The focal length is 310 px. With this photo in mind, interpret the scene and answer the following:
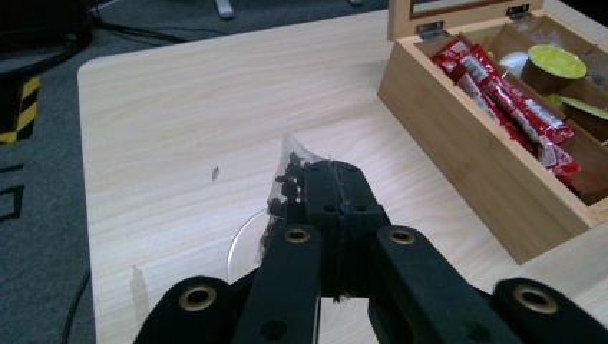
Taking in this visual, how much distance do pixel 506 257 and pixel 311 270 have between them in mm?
277

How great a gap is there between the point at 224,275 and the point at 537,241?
0.247 m

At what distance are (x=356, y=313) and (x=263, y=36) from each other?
1.229 feet

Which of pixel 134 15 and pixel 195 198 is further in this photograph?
pixel 134 15

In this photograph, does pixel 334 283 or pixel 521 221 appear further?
pixel 521 221

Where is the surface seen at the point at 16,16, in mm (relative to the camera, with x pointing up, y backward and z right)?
(686, -1366, -1265)

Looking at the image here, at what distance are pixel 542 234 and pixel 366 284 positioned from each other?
0.748 ft

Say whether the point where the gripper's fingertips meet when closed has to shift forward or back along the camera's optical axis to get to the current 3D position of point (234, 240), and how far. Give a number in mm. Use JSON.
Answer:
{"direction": "forward", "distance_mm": 146}

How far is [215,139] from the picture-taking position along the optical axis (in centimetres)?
32.2

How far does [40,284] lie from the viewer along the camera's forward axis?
813 mm

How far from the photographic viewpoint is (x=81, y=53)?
1388 mm

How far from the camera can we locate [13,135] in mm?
1094

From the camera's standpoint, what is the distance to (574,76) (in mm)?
291

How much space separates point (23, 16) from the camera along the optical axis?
4.499 ft

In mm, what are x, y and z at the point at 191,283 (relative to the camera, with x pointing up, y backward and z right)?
(-22, -61, -22)

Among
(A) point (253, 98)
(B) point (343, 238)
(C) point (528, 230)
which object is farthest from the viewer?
(A) point (253, 98)

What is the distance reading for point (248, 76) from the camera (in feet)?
1.262

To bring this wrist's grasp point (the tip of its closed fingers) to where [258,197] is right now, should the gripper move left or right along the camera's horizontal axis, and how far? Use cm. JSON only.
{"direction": "left", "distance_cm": 5.1}

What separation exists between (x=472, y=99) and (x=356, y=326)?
216 mm

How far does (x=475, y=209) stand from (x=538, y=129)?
0.087m

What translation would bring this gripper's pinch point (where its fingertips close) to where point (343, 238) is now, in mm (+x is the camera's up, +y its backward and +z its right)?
(-10, 31, 1)

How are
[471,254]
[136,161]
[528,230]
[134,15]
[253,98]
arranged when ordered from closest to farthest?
[528,230] → [471,254] → [136,161] → [253,98] → [134,15]

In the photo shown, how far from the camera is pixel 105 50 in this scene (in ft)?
4.648

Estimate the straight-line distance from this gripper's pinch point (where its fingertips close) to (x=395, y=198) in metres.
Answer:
0.199

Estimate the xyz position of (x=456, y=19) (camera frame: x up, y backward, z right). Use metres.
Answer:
(0.170, -0.344, 0.170)

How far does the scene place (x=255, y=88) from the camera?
37.4 centimetres

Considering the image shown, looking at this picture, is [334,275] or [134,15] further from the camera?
[134,15]
